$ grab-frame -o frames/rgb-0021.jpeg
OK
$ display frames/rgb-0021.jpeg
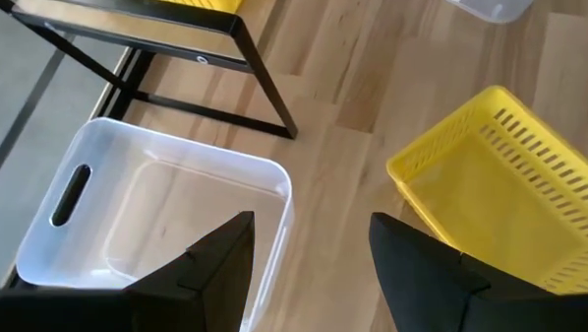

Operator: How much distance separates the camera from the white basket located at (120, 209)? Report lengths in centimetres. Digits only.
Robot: 33.3
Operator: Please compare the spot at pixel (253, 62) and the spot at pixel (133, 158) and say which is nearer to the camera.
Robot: spot at pixel (253, 62)
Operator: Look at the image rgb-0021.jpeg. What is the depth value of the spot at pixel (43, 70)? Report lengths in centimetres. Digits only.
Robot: 159.4
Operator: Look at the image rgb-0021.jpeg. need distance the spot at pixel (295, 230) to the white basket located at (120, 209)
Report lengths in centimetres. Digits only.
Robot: 19.0
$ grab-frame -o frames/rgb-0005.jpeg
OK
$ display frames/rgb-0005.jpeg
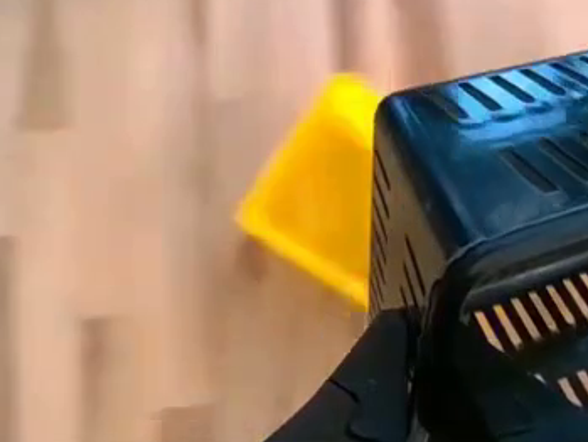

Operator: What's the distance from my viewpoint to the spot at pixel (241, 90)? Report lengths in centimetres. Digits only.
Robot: 39.4
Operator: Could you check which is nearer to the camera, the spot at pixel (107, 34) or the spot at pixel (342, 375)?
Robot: spot at pixel (342, 375)
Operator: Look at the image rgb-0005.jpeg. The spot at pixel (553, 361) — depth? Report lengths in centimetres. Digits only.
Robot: 17.5
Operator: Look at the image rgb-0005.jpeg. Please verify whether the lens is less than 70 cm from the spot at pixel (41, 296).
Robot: yes
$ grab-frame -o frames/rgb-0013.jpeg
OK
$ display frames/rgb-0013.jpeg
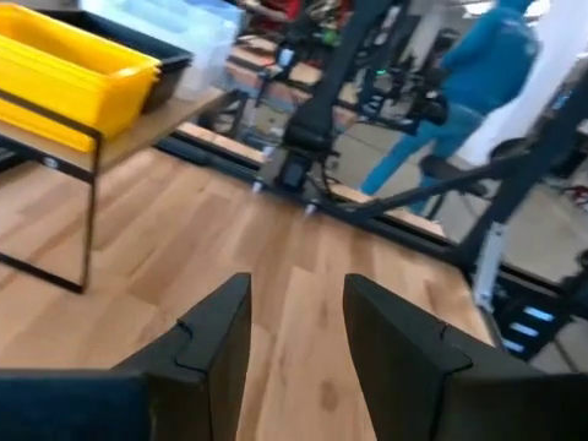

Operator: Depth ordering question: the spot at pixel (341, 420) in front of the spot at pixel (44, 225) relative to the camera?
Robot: yes
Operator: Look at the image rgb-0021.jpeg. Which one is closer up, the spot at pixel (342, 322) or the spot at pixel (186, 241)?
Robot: spot at pixel (342, 322)
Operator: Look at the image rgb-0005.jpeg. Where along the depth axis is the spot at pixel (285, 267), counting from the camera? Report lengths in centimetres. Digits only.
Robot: 38.6
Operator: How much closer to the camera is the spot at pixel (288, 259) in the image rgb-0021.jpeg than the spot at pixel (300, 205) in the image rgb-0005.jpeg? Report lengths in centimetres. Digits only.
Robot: 9.8
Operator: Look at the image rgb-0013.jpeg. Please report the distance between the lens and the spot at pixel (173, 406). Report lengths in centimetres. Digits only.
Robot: 4.0
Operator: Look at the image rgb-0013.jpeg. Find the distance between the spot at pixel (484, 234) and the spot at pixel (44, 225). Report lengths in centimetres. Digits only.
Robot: 70.8
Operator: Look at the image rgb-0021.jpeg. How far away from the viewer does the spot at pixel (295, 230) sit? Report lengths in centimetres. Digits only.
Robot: 29.7
